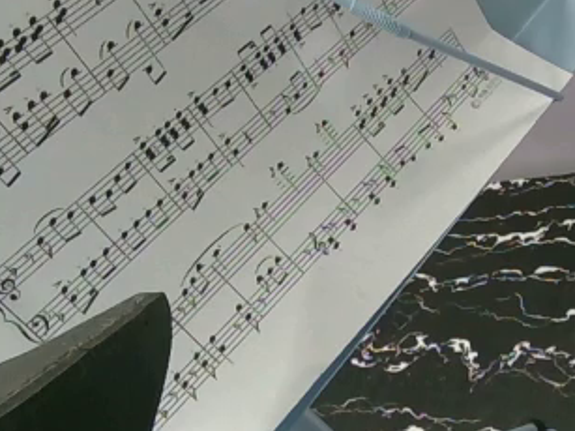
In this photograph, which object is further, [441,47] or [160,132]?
[441,47]

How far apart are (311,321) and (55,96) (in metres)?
0.099

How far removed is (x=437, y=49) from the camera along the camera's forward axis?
264 millimetres

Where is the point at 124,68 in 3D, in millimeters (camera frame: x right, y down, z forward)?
(-44, -40, 209)

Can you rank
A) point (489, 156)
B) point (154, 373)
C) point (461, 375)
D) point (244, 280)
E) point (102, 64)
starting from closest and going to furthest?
point (154, 373) → point (102, 64) → point (244, 280) → point (489, 156) → point (461, 375)

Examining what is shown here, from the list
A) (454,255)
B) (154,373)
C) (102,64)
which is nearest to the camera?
(154,373)

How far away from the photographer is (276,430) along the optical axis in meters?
0.221

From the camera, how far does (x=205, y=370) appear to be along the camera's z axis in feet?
0.728

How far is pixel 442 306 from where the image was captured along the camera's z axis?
0.830m

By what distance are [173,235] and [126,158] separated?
26mm

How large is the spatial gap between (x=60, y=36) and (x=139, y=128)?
32 millimetres

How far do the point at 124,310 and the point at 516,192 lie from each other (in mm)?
823

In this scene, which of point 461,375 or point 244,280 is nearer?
point 244,280

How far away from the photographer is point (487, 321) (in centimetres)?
77.7

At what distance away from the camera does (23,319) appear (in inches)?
8.05

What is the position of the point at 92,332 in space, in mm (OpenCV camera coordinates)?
(-30, 19, 120)

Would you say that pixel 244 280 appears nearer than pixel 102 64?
No

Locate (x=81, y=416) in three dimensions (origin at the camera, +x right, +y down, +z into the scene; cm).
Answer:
(-3.0, 2.9, 11.1)

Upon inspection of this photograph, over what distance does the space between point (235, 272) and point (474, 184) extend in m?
0.089

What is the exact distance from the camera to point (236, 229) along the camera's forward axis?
0.230 m

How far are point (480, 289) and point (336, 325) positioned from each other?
620mm

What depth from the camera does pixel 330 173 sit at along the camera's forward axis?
0.244m

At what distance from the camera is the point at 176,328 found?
0.725 feet
